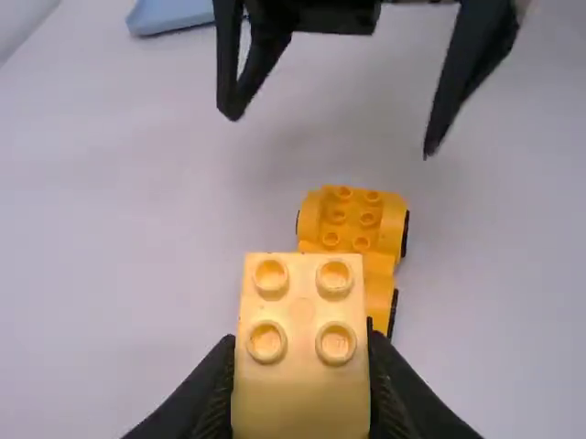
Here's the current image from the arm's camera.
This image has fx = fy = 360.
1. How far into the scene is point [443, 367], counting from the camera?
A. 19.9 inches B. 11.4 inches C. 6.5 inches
C.
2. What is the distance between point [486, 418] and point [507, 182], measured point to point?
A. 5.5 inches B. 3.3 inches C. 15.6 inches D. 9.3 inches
A.
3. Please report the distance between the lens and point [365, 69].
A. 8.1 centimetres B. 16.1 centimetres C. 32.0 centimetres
C.
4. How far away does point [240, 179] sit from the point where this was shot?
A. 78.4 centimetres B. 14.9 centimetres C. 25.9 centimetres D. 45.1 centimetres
C.
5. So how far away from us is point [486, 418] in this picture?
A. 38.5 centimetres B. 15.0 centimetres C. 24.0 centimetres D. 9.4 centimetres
B.
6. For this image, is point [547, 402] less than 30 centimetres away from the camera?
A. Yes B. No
A.
